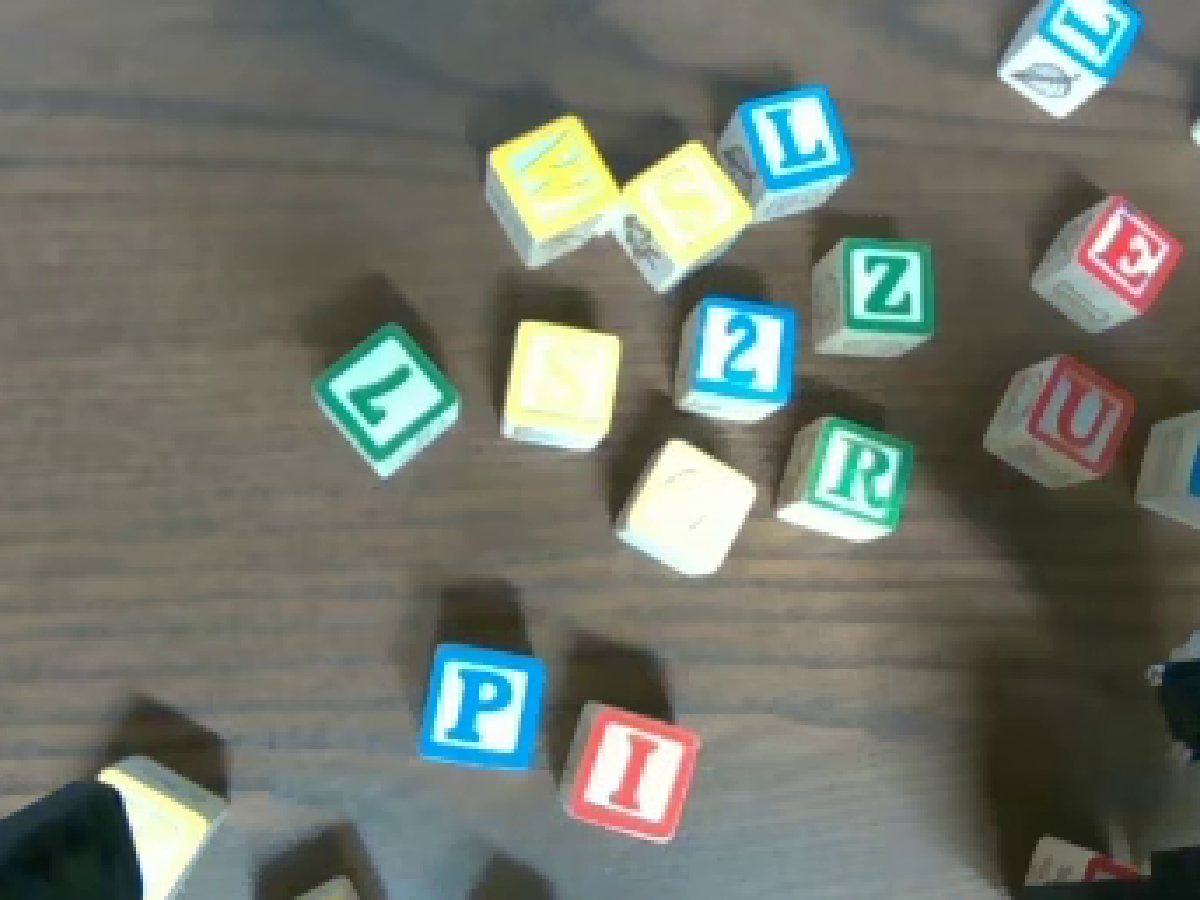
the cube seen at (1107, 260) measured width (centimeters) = 4
